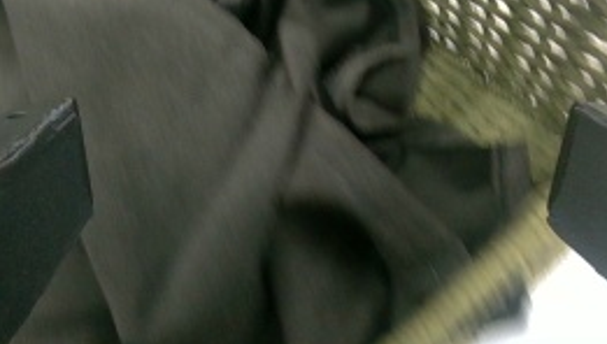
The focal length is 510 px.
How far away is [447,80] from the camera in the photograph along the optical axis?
0.301 metres

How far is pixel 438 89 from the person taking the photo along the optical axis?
299mm

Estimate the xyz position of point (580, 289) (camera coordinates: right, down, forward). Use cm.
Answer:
(12.0, 5.1, 22.6)

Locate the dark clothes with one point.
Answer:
(236, 152)

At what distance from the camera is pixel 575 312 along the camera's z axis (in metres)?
0.223

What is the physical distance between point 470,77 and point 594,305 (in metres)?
0.139

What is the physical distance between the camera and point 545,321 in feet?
0.732

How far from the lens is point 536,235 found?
0.536 ft

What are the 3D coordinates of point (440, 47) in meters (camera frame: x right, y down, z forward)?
(0.084, -0.077, 0.309)

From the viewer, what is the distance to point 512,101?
286 millimetres

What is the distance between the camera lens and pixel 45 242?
0.077 metres

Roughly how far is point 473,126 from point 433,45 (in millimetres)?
61

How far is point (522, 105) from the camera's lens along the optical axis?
28.3 cm
